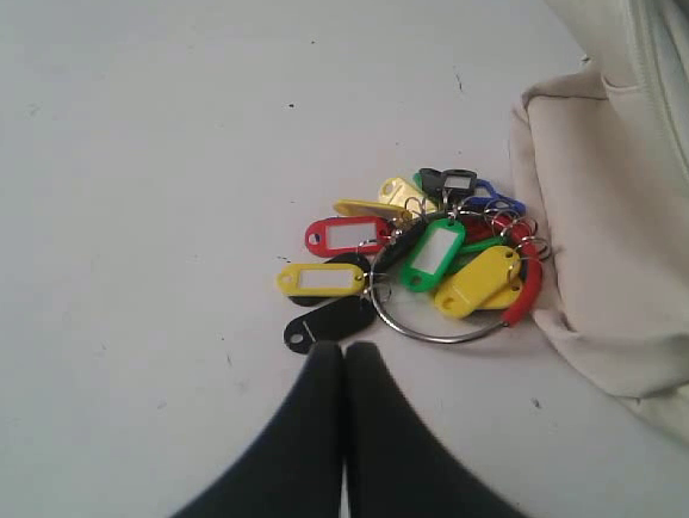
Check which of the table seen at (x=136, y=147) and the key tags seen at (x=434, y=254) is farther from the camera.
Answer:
The table sits farther back.
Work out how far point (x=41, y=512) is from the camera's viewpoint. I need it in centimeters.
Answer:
Close to 22.5 centimeters.
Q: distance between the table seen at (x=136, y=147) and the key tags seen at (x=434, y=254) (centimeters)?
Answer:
About 21.9 centimeters.
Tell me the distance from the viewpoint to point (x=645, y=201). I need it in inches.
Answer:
10.8 inches or so.
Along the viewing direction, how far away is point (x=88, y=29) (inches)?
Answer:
It's 20.2 inches away.
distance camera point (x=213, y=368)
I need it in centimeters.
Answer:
Depth: 26.8 centimeters.
